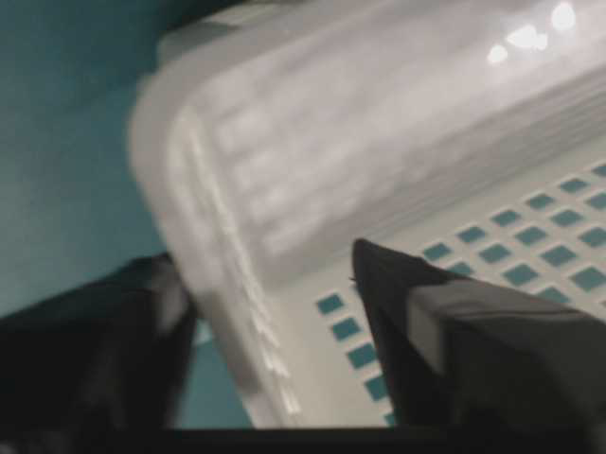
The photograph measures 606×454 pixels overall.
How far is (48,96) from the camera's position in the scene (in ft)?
0.637

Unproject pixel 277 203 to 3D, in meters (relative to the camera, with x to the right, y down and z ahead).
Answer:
(-0.006, -0.007, 0.234)

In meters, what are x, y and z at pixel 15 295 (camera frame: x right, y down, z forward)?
(-0.101, 0.026, 0.219)

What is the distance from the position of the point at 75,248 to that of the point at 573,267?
176 mm

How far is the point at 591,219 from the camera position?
222 mm

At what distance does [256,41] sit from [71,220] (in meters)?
0.139

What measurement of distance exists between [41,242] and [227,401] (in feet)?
0.352

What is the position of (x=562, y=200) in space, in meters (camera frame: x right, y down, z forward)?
(0.105, -0.009, 0.234)

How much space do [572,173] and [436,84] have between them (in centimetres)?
6.8

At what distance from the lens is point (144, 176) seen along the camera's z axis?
9.9cm

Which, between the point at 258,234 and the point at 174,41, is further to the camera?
the point at 258,234

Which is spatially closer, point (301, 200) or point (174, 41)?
point (174, 41)

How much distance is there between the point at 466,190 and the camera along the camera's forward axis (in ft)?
0.818

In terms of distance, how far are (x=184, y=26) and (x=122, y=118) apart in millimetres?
37

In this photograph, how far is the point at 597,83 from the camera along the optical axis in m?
0.251

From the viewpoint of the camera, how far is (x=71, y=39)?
190mm

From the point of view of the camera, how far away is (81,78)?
195mm

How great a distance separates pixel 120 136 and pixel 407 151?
11.0 cm

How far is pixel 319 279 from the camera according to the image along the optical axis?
0.239 metres

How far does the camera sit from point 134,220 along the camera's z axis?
0.218 metres
